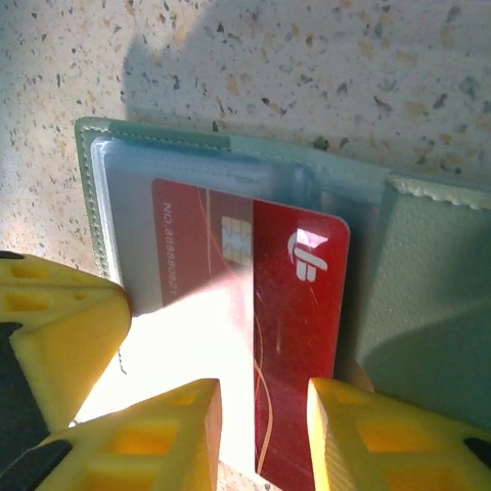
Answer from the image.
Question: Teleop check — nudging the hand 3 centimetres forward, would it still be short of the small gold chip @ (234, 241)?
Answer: no

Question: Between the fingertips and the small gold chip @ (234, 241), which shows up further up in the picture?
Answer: the small gold chip @ (234, 241)

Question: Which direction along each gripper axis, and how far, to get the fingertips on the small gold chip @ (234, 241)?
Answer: 0.7 centimetres left, 3.3 centimetres up and 1.6 centimetres forward

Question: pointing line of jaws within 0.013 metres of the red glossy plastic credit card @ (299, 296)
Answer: no

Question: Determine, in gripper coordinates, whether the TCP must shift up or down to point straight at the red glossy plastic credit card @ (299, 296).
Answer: up

